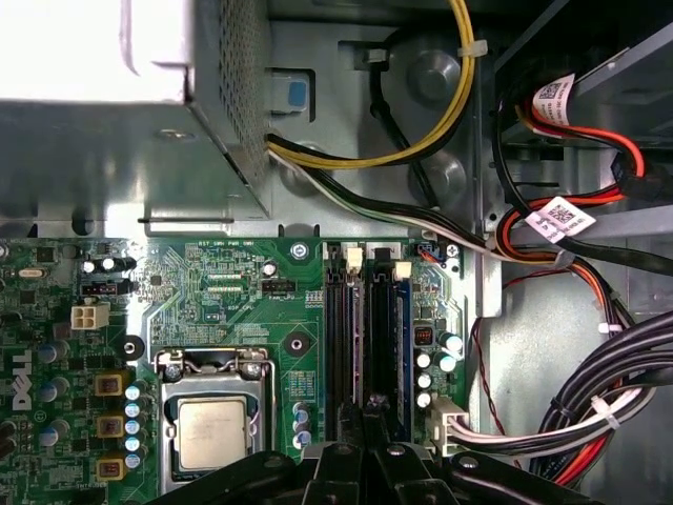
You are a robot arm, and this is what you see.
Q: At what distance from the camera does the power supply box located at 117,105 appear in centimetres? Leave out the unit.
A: 5.2
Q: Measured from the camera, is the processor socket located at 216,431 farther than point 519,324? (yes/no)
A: no
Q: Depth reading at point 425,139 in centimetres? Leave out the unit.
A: 15.6
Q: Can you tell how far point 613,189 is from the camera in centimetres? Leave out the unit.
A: 13.9
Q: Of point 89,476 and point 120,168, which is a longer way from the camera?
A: point 89,476
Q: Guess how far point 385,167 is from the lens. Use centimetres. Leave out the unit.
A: 20.9
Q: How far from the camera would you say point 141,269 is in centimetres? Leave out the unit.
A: 18.9
